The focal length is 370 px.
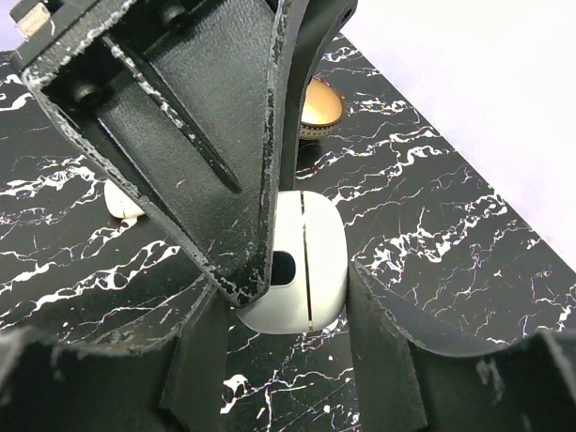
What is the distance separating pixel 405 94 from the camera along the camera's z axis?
69.0 cm

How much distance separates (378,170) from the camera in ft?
1.831

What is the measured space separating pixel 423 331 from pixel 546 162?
57.7 cm

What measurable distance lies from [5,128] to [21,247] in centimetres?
17.0

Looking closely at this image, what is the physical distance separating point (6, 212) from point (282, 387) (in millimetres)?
336

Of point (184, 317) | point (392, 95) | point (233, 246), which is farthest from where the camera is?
point (392, 95)

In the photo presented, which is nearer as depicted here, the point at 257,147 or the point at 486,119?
the point at 257,147

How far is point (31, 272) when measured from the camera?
35.7 cm

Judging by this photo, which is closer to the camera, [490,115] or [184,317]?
[184,317]

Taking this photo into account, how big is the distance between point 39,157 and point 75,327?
8.45 inches

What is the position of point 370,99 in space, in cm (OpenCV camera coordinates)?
(14.8, -21.0, 65.9)

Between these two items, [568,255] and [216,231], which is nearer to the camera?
[216,231]

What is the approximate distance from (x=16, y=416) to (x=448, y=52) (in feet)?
2.252

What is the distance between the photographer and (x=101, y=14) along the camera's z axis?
85 millimetres

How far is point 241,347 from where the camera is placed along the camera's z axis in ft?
1.198

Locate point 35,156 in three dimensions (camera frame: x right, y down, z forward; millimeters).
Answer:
(-294, -69, 429)

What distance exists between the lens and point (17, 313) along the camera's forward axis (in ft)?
1.097

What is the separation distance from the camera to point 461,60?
0.576 m

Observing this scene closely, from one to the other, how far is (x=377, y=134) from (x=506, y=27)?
0.228 meters

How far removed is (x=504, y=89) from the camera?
1.768ft

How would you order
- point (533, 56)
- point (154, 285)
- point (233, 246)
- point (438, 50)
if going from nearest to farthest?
point (233, 246), point (154, 285), point (533, 56), point (438, 50)

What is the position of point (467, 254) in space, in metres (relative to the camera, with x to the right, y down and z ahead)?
(0.251, 0.054, 0.507)

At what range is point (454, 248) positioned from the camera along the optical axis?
0.508m
